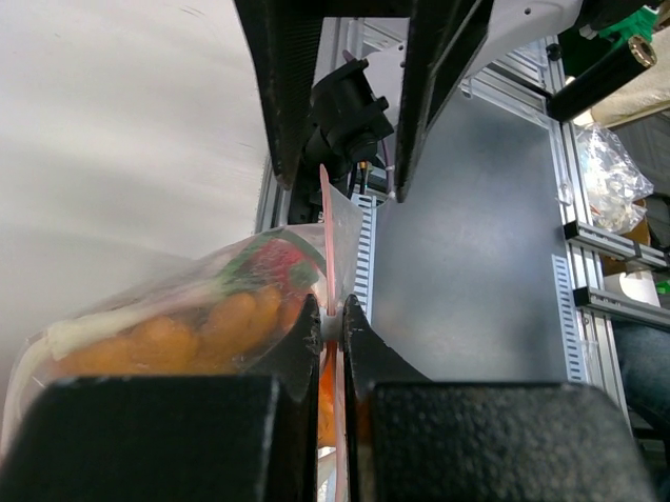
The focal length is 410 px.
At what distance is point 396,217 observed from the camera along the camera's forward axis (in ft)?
1.879

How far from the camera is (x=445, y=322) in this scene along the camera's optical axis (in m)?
0.547

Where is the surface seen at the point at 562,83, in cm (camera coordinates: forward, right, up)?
(90.8, 50.6, 37.3)

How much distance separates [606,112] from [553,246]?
1.259 m

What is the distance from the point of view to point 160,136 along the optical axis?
472 millimetres

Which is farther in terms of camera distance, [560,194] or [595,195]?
[595,195]

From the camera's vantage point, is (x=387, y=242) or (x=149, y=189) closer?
(x=149, y=189)

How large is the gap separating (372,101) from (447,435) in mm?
425

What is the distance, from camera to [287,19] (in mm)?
149

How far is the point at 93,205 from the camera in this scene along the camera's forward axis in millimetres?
415

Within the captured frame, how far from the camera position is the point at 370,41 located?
679 mm

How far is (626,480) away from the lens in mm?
30

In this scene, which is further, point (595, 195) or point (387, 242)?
point (595, 195)

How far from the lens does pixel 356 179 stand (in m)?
0.566

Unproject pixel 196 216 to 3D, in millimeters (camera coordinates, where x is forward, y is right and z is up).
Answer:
(456, -153, 38)

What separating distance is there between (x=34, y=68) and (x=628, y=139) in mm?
3246

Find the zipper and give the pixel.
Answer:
[328, 241]

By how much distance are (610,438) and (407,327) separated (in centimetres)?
49.9
